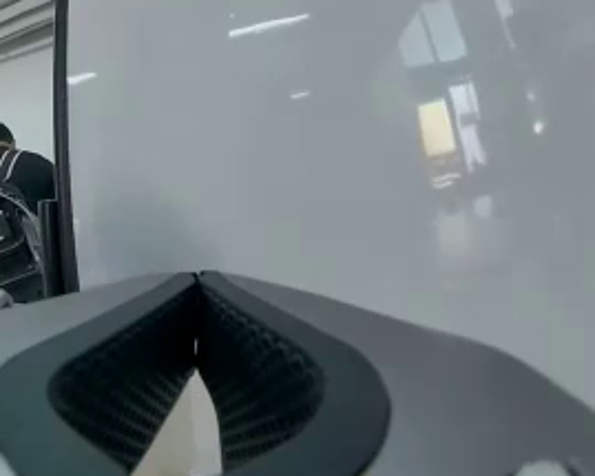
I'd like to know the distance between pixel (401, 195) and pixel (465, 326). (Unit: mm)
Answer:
136mm
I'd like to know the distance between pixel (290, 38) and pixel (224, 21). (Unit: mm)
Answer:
69mm
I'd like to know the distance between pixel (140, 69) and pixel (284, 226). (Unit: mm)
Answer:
211mm
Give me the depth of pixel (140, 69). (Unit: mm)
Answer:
277mm
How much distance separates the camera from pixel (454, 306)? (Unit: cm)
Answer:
31.9cm
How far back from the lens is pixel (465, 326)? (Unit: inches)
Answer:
12.7in
